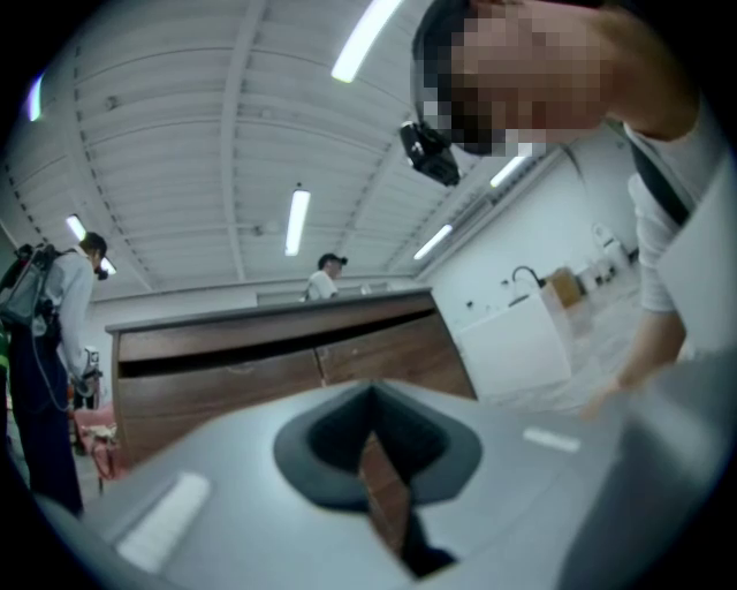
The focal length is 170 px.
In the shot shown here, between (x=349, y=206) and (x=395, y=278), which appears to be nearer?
(x=349, y=206)

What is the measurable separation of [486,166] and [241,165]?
3.620 m

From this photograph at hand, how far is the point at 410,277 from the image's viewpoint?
5499mm

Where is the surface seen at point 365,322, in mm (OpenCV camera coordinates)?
(-8, 56, 369)

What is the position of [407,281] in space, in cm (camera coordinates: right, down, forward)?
(119.0, -44.9, 532.6)

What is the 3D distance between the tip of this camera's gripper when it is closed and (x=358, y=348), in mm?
237

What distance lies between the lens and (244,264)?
9.260ft

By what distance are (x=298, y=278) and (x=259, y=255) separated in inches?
38.41

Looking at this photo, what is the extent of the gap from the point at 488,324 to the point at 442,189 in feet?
9.208

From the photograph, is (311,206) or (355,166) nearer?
(355,166)

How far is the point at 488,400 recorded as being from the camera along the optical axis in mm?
1071

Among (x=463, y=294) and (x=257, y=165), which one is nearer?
(x=257, y=165)

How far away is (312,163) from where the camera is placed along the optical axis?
5.730 feet

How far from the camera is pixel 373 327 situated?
41.3 centimetres

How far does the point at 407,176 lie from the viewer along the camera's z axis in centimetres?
235.3

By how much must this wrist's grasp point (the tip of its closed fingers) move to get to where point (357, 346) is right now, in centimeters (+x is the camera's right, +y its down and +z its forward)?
(-3.1, 4.8, 23.0)

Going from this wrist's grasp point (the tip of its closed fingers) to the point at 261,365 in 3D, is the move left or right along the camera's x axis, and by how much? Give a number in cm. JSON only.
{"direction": "left", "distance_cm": 18.3}

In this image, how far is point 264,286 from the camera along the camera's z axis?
3.291 m

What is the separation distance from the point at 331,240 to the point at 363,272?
1.518 metres

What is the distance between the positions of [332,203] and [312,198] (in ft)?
1.035

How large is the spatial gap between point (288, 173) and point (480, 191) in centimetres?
369.6

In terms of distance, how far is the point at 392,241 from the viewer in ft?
12.634

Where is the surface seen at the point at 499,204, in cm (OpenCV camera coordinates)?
(284.3, -200.5, 299.1)

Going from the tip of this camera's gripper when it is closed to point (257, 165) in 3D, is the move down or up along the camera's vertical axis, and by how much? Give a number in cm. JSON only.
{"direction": "up", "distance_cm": 155.3}

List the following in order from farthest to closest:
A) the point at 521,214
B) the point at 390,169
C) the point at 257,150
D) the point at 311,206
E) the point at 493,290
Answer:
1. the point at 493,290
2. the point at 521,214
3. the point at 311,206
4. the point at 390,169
5. the point at 257,150

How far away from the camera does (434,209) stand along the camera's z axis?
3.221 metres

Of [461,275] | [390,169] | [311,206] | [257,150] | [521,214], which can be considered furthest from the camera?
[461,275]
